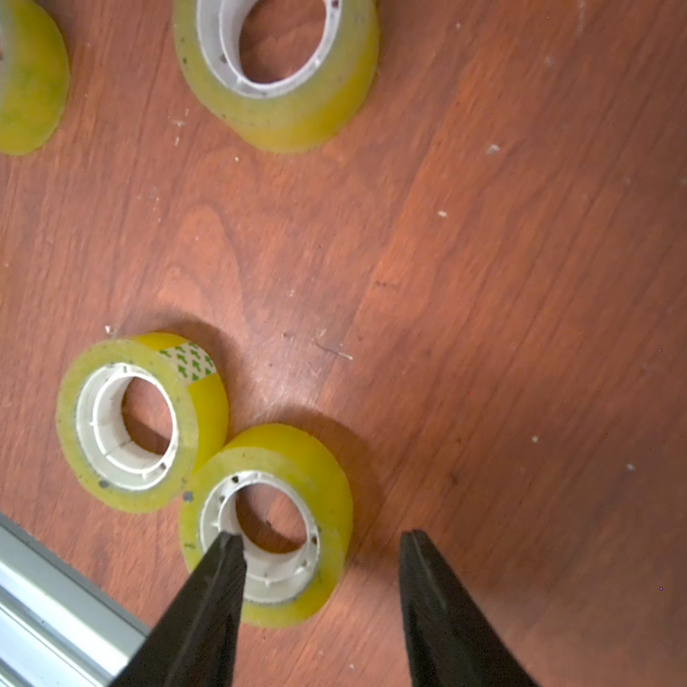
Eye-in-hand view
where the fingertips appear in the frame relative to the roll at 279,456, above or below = below
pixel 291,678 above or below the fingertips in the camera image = below
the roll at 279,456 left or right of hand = left
